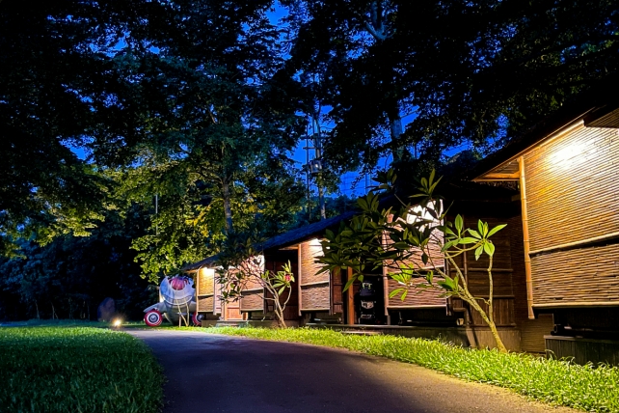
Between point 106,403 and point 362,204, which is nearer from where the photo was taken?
point 106,403

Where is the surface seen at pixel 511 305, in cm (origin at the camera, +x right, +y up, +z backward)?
(447, -219, -1190)

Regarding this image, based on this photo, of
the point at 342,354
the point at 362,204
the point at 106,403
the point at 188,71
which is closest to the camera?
the point at 106,403

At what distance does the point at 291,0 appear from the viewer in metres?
13.8

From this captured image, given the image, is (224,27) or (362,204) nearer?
(362,204)

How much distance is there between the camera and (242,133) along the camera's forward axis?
76.0 feet

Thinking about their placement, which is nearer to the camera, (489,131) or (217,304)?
(489,131)

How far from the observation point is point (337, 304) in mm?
16351

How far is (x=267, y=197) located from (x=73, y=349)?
18331 millimetres

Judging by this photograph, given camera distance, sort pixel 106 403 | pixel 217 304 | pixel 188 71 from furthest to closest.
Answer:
pixel 217 304 > pixel 188 71 > pixel 106 403

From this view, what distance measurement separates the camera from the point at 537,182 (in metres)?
8.94

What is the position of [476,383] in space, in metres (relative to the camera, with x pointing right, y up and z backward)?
(2.15, -2.29, -6.91)

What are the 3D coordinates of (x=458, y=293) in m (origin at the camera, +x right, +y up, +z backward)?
(2.41, -1.41, -8.65)

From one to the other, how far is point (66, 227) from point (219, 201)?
804 cm

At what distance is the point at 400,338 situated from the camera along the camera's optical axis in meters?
11.9

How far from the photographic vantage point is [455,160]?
18194mm

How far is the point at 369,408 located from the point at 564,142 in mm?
5269

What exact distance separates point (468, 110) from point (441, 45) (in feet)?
5.40

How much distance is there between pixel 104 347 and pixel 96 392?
5.56 meters

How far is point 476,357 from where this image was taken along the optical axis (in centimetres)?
810

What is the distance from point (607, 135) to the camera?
7.32 meters

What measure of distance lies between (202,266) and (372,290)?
11162mm

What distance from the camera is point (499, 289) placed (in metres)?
11.8
